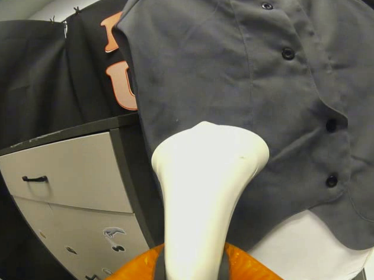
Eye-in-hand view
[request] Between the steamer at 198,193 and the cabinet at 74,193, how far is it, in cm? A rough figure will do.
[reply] 32cm.
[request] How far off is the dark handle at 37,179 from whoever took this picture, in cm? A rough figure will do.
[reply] 34cm.
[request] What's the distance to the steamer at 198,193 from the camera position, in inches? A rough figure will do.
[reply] 5in.
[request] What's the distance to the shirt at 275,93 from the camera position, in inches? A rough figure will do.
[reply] 8in.
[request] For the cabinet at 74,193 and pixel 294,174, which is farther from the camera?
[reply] The cabinet at 74,193.
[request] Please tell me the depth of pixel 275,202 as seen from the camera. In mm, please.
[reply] 216mm.
